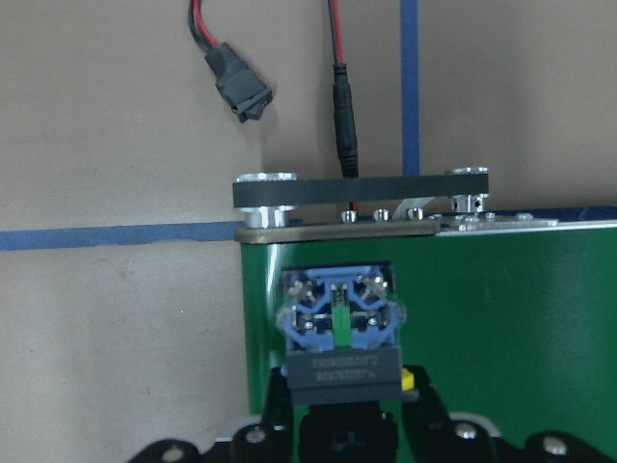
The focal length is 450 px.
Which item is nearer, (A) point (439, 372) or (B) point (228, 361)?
(A) point (439, 372)

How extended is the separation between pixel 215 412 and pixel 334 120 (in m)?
0.17

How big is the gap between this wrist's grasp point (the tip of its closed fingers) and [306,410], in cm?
1.8

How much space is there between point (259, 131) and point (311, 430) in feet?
0.52

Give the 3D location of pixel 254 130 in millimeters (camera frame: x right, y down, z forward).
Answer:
(-30, -55, 238)

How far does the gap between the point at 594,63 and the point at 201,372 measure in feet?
0.94

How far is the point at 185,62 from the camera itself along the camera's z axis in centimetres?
23.1

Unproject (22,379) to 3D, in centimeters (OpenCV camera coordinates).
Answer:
(-15.2, 7.7, 23.5)

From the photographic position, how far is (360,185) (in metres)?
0.18

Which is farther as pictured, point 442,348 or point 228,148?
point 228,148

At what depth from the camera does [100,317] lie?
0.24 meters

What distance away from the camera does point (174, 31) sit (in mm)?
229

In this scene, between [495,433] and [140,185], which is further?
[140,185]

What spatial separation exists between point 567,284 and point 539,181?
90 mm

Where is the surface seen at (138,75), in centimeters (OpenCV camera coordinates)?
(-8.8, -8.1, 22.8)

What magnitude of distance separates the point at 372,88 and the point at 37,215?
188 millimetres

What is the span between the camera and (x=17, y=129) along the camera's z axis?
8.80 inches

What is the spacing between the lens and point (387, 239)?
7.02 inches

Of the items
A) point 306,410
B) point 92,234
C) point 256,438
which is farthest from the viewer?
point 92,234

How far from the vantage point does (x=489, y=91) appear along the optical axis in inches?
9.97

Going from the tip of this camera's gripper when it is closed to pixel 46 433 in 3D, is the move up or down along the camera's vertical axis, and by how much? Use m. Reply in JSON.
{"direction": "down", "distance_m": 0.050}

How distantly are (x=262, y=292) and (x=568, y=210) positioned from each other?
0.646ft

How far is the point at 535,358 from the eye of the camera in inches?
7.60

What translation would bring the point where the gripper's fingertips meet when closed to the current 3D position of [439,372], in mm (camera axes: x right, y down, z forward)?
(41, 1, 27)

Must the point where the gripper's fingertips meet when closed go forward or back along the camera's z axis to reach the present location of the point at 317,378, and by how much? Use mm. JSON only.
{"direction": "back", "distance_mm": 37}

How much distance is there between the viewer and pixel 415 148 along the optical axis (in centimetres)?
25.0

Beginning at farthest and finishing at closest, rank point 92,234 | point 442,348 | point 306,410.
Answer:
point 92,234 > point 442,348 > point 306,410
